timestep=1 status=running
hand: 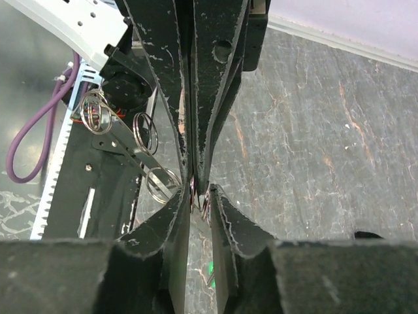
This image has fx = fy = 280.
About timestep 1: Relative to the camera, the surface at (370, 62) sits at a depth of 25.1 inches.
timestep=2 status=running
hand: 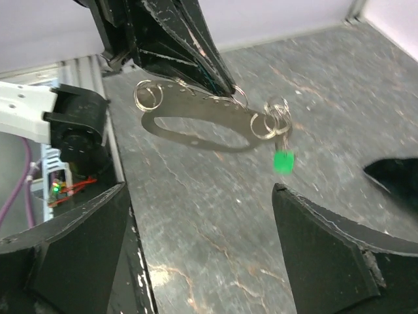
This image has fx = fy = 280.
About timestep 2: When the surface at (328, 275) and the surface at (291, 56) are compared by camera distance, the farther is the surface at (291, 56).
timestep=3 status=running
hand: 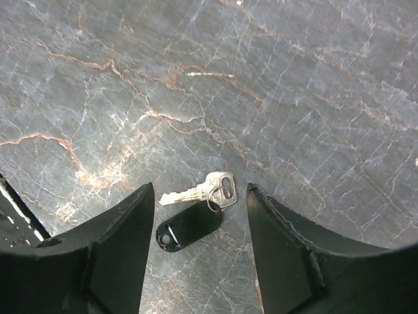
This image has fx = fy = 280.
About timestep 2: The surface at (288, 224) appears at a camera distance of 4.8 inches.
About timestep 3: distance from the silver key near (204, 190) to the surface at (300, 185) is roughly 2.6 inches
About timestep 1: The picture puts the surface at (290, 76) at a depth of 22.3 inches.
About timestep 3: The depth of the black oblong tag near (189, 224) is 7.5 inches.
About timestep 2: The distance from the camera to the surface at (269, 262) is 15.6 inches.
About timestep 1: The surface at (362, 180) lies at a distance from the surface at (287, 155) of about 6.4 inches.
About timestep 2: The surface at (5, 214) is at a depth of 16.6 inches.
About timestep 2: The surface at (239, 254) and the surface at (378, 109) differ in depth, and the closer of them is the surface at (239, 254).
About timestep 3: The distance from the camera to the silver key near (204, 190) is 7.6 inches.
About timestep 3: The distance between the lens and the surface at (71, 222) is 7.6 inches.
